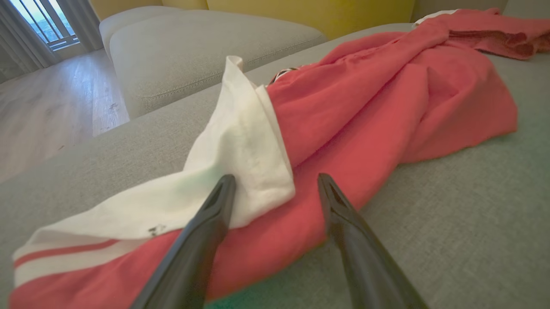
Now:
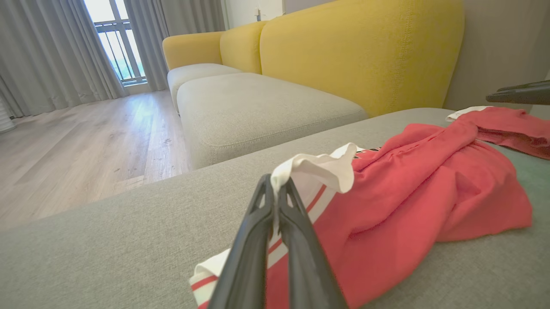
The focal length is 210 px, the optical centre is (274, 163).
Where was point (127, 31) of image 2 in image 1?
out of view
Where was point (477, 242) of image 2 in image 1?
[453, 158]
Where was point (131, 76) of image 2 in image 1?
[59, 37]
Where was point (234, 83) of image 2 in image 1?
[172, 21]
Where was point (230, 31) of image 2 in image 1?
out of view
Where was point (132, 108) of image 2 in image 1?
[68, 75]
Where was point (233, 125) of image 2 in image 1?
[168, 68]
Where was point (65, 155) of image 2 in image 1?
[0, 141]
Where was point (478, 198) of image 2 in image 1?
[456, 100]
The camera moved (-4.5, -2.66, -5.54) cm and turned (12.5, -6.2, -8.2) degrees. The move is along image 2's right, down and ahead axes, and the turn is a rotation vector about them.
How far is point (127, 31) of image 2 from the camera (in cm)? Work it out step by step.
In image 1: out of view, so can't triangulate
Estimated depth ≈ 277.7 cm
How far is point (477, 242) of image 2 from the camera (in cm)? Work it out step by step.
In image 1: (453, 158)
Lens distortion: too large to triangulate
Estimated depth ≈ 18.0 cm
